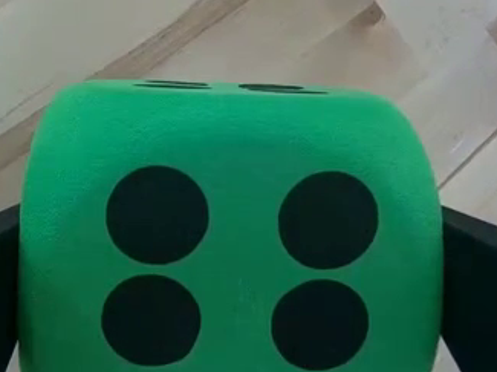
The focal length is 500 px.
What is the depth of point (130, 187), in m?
0.08
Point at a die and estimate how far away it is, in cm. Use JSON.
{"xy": [230, 261], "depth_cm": 8.2}
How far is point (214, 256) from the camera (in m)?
0.08
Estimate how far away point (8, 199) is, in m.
0.19
